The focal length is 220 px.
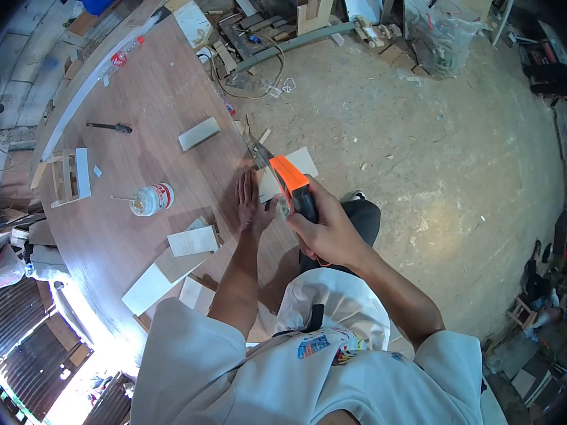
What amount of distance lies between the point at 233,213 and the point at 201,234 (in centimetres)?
10.6

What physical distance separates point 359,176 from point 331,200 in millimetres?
1158

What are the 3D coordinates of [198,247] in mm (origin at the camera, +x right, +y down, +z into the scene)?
(-238, 97, 573)

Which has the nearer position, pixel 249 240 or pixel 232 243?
pixel 249 240

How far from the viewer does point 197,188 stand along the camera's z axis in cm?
59.3

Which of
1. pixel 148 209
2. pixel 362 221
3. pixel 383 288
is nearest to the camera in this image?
pixel 383 288

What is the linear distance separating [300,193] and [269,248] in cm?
39.5

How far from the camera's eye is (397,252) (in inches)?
56.79

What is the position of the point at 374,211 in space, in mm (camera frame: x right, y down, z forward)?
(330, -5, 740)

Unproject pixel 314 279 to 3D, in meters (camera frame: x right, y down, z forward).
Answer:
(0.070, 0.151, 0.473)

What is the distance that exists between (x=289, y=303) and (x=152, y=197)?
1.440 ft

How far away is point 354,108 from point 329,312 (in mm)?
1213

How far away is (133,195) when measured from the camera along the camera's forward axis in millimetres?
464

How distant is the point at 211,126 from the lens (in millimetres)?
533

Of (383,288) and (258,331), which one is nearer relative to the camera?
(383,288)

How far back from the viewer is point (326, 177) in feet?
4.37

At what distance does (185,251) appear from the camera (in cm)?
58.2

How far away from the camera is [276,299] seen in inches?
26.20

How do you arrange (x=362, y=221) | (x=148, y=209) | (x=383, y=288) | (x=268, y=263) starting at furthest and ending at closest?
(x=362, y=221), (x=268, y=263), (x=148, y=209), (x=383, y=288)

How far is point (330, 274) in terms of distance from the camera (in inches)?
18.72

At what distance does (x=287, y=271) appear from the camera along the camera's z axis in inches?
25.66

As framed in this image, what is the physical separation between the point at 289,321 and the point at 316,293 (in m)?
0.09
